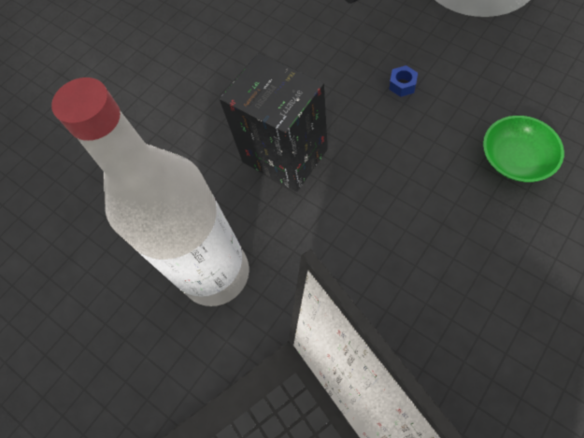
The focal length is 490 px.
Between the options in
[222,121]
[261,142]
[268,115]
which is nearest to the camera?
[268,115]

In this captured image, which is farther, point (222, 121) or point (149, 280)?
point (222, 121)

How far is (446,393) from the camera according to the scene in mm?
464

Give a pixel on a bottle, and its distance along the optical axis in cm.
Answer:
(155, 198), 33.0 cm

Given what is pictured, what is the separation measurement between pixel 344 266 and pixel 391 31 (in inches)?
13.54

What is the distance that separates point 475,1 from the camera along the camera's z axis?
0.63 meters

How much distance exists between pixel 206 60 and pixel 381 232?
34.1cm

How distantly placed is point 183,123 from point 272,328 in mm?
288

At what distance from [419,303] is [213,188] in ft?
0.89

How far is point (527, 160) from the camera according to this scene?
552 mm

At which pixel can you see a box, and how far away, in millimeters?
(277, 120), 462 millimeters

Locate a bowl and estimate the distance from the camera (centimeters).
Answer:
(523, 148), 55.8 centimeters

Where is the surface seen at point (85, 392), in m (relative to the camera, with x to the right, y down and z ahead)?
(-0.207, 0.175, 0.499)

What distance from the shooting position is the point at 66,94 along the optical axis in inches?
10.50

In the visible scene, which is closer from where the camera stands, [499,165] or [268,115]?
[268,115]

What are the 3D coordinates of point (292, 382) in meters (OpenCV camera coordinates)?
(0.000, 0.158, 0.470)

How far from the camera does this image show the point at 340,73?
63.4 cm

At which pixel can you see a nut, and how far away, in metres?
[403, 75], 0.613 metres

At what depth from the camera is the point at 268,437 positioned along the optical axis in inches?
17.82

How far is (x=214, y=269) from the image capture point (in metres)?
0.44

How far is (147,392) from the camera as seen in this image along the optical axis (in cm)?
49.3
